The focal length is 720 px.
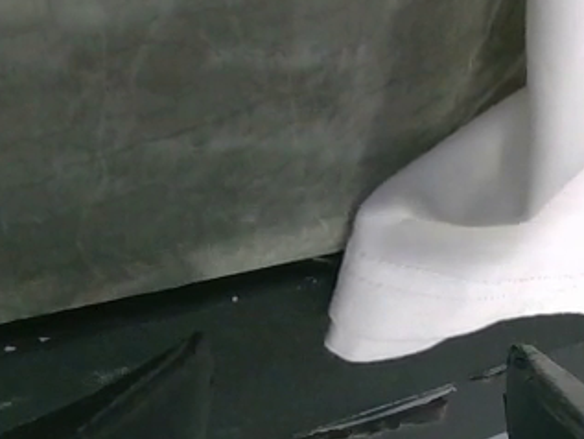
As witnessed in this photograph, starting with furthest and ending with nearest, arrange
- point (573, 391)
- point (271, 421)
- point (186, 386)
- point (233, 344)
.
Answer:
point (271, 421) > point (233, 344) > point (186, 386) > point (573, 391)

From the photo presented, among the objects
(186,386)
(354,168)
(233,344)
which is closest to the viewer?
(186,386)

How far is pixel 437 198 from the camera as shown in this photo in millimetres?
161

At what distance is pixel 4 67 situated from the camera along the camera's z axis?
0.114 metres

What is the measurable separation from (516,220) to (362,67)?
0.050 meters

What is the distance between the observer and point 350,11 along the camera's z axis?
0.130 meters

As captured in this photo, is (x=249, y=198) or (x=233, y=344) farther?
(x=233, y=344)

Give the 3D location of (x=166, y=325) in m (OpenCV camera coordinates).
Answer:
(-0.027, 0.024, 0.164)

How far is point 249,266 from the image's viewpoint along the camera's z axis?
16.5 centimetres

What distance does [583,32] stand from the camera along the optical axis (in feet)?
0.424

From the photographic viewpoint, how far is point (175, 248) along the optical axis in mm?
152

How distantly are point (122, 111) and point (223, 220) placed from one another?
0.035 metres

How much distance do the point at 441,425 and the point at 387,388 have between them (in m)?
0.046

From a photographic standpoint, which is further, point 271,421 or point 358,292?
point 271,421

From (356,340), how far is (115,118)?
80mm

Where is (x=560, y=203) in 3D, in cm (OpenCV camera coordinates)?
(6.5, -0.4, 16.8)

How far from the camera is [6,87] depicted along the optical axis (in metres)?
0.116

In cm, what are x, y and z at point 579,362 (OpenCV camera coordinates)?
(11.2, 5.6, 26.8)

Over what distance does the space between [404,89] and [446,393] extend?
12.5 centimetres

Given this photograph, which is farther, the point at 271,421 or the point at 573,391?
the point at 271,421

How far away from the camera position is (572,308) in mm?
200

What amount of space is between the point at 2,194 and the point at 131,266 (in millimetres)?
31

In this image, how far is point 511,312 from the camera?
18.7cm
